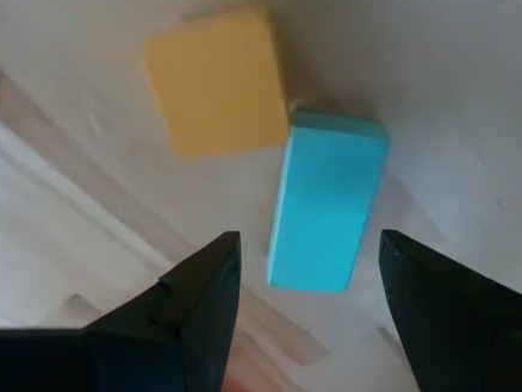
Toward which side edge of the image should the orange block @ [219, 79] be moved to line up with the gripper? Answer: Right
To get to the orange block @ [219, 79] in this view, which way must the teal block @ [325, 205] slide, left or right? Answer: Left
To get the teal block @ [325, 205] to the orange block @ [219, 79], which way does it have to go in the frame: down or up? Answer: Up
